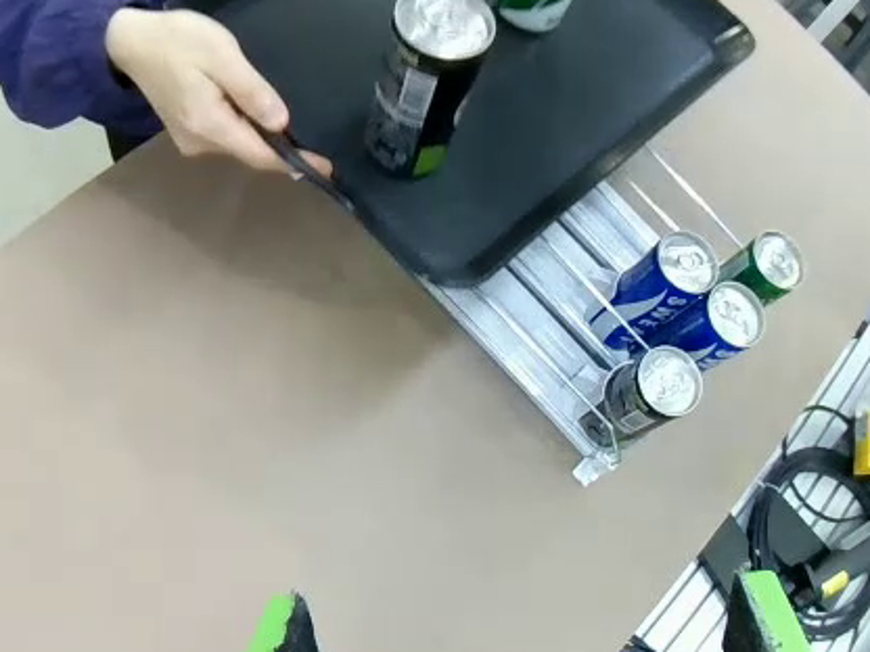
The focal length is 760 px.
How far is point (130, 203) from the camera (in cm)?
58.9
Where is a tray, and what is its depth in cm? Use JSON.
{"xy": [569, 101], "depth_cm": 55.7}
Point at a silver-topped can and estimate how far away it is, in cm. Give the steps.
Location: (653, 387)
Edges: (625, 362), (653, 428)
Span in pixels = √((653 - 625)² + (428 - 362)²) = 72 px
True span ≈ 5.2 cm
Distance from the camera = focal length · true span / span in pixels = 760 · 5.2 / 72 = 54.9 cm
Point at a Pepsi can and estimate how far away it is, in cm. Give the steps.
Location: (666, 283)
Edges: (632, 267), (675, 316)
Span in pixels = √((675 - 632)² + (316 - 267)²) = 65 px
True span ≈ 5.0 cm
Distance from the camera = focal length · true span / span in pixels = 760 · 5.0 / 65 = 58.5 cm
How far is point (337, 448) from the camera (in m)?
0.581
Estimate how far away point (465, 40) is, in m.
0.389
